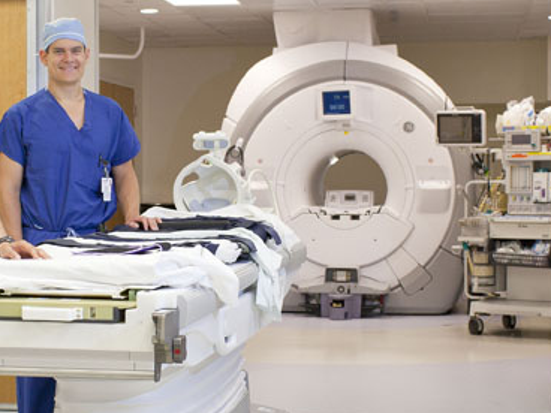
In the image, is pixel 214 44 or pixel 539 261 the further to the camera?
pixel 214 44

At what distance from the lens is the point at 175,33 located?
11995 mm

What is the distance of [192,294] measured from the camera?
103 inches

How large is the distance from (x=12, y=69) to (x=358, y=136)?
4.42 m

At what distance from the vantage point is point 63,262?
2.58 m

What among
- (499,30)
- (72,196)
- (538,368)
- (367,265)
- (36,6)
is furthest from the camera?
(499,30)

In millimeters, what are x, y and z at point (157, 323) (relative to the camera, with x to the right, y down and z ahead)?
(-253, 253, 2412)

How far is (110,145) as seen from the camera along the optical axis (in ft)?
12.2

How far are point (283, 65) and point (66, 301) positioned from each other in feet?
22.5

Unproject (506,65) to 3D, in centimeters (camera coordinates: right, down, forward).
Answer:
(251, -153, 1241)

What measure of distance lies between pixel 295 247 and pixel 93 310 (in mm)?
1525

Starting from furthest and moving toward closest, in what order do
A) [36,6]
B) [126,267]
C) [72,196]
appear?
1. [36,6]
2. [72,196]
3. [126,267]

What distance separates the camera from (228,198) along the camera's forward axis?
166 inches

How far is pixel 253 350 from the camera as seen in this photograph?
7419mm

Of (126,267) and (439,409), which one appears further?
(439,409)

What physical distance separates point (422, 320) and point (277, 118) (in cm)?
201

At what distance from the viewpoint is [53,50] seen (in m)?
3.58

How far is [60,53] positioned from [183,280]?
1233 mm

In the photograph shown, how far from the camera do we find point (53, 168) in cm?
360

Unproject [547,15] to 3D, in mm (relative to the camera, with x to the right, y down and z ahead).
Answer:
(2525, -1767, 10652)

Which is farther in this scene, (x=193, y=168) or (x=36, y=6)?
(x=36, y=6)

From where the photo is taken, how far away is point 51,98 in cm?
363

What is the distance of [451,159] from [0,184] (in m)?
5.82
